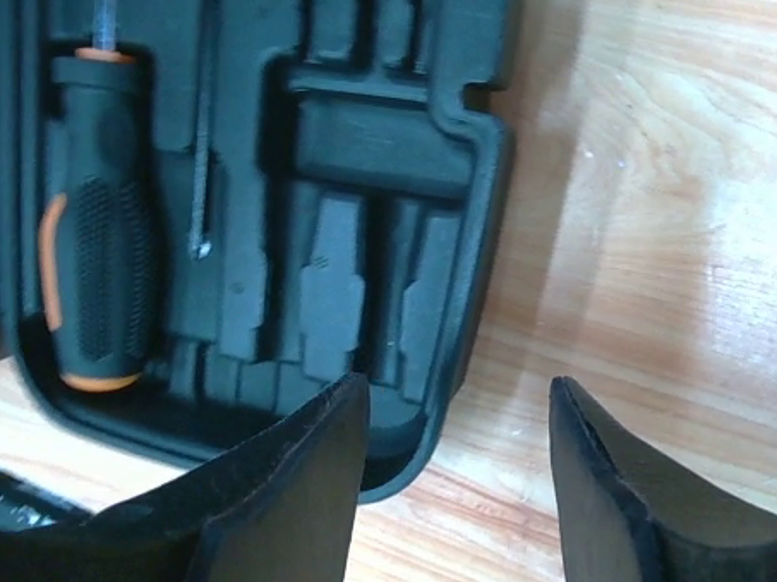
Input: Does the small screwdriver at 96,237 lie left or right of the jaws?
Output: The small screwdriver at 96,237 is positioned to the gripper's left.
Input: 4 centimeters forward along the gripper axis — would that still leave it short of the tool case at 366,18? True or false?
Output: true
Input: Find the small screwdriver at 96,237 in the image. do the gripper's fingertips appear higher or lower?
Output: The gripper's fingertips are lower in the image.
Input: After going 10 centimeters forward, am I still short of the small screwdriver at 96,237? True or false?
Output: false
